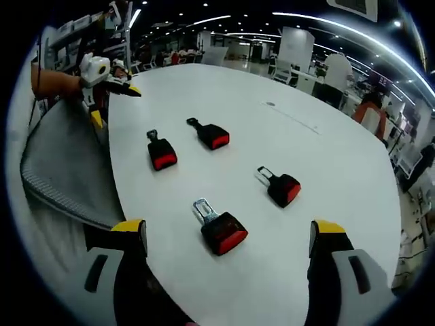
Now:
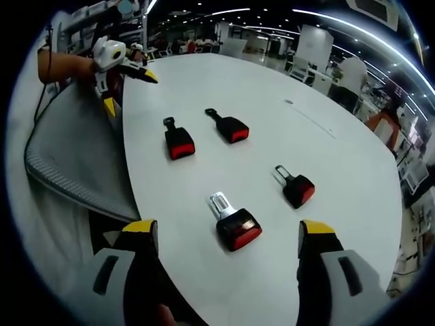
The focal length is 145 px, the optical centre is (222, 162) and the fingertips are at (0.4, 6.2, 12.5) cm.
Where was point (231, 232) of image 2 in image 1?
[216, 236]
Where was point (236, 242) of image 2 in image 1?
[221, 246]
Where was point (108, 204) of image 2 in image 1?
[100, 218]
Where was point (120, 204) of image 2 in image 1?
[111, 218]
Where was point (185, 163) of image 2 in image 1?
[168, 173]
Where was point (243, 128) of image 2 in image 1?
[224, 134]
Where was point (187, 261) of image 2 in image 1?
[176, 268]
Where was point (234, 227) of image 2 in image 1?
[219, 231]
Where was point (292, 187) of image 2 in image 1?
[276, 186]
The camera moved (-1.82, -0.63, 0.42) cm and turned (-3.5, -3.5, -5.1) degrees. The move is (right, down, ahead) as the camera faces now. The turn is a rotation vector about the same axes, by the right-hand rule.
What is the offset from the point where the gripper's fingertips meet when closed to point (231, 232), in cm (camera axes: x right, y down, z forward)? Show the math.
In image 1: (216, 236)
Lens distortion: too large to triangulate
Depth ≈ 17.3 cm
Right of the camera ≈ 1.2 cm
Down from the camera ≈ 9.0 cm
Offset = (right, down, depth) − fingertips = (1.2, 9.0, 17.3) − (0.4, 6.2, 12.5) = (0.8, 2.8, 4.8) cm
Between the fingers? no
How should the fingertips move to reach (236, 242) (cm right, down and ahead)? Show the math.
In image 1: (221, 246)
Lens distortion: too large to triangulate
Depth ≈ 16.7 cm
Right of the camera ≈ 1.8 cm
Down from the camera ≈ 10.3 cm
Offset = (right, down, depth) − fingertips = (1.8, 10.3, 16.7) − (0.4, 6.2, 12.5) = (1.4, 4.1, 4.2) cm
Between the fingers? no
